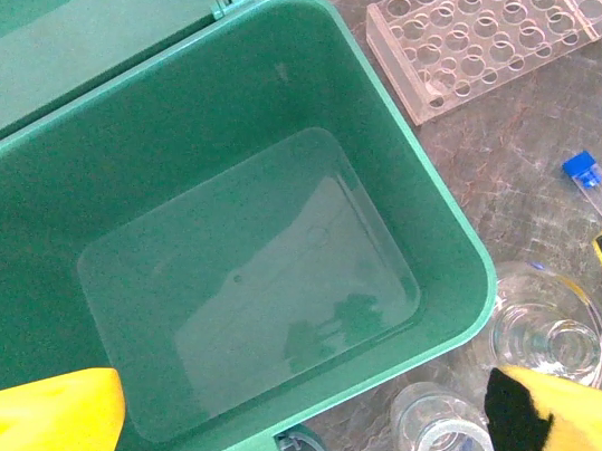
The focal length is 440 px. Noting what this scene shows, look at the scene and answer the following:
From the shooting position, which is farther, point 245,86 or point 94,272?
point 94,272

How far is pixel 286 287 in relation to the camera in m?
0.280

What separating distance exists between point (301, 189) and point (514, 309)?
145 millimetres

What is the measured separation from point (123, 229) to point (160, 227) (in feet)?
0.089

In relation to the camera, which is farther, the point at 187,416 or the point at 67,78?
the point at 187,416

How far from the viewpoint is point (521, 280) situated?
0.232 metres

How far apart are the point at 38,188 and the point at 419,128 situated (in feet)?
0.754

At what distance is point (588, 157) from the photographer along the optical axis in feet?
0.870

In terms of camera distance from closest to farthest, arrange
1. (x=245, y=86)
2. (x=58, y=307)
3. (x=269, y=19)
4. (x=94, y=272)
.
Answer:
(x=269, y=19)
(x=245, y=86)
(x=58, y=307)
(x=94, y=272)

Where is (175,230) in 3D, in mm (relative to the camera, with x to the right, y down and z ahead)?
(-85, 3, 297)

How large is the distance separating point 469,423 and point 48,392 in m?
0.167

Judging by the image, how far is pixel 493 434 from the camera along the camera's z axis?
0.294 feet

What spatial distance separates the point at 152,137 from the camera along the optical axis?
23.0 centimetres

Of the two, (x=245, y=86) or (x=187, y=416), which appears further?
(x=187, y=416)

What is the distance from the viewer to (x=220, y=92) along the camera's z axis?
222 mm

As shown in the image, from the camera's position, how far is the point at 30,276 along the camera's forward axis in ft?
0.828

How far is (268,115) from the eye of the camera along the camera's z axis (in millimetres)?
265

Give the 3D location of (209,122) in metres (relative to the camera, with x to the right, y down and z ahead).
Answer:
(-0.051, -0.057, 0.242)

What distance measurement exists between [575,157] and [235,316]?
232 mm

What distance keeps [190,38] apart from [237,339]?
178 mm

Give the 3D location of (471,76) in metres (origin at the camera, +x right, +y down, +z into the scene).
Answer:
(0.110, -0.096, 0.284)

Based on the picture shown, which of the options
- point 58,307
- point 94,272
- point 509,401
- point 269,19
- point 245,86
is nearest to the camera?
point 509,401

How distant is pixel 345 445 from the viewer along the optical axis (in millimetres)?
260
